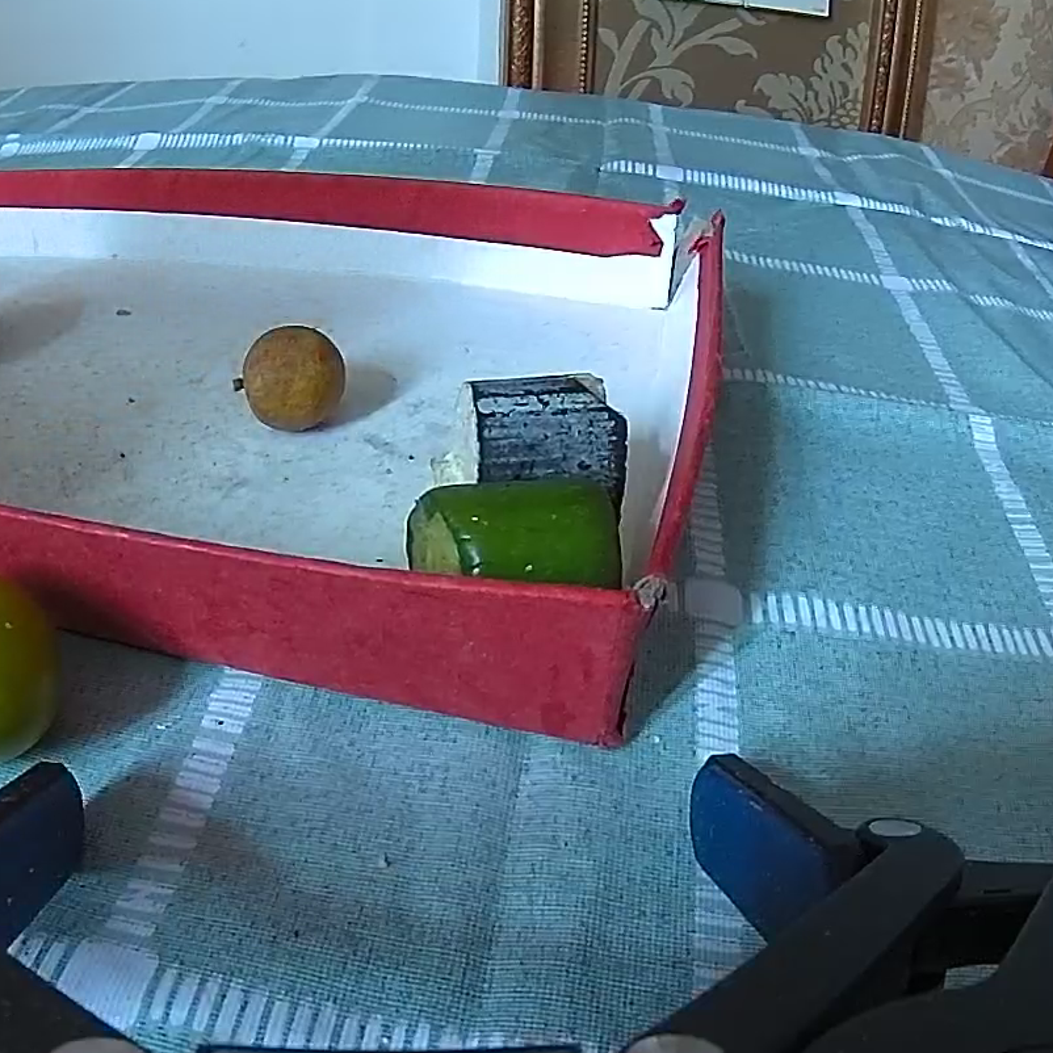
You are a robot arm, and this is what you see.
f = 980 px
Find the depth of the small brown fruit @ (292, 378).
23.4 cm.

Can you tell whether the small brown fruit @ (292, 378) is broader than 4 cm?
Nope.

